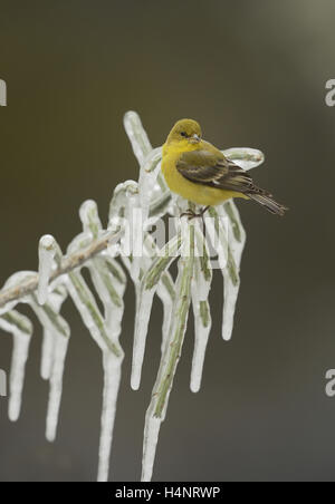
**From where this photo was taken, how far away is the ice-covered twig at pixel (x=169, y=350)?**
Roughly 581 mm.

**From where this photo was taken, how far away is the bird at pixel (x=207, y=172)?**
Roughly 634 mm.

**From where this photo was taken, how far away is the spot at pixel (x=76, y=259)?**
Roughly 663 mm.

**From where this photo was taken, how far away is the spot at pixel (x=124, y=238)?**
Roughly 649 mm.

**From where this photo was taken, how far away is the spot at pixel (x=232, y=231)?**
Roughly 669 mm.

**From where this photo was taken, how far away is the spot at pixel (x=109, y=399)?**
Roughly 707 mm.

